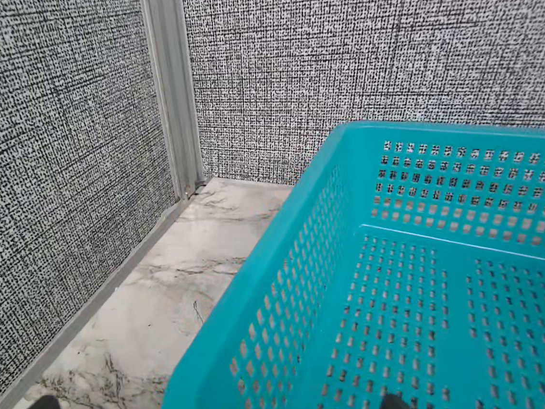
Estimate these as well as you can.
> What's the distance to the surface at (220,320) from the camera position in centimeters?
14.7 centimeters.
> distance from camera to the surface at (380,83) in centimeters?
44.2 centimeters.
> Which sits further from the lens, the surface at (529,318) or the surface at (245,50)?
The surface at (245,50).
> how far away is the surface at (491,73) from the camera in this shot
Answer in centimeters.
42.1 centimeters.
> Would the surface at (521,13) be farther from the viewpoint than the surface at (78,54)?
Yep.
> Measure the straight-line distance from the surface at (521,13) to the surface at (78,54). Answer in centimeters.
45.3 centimeters.
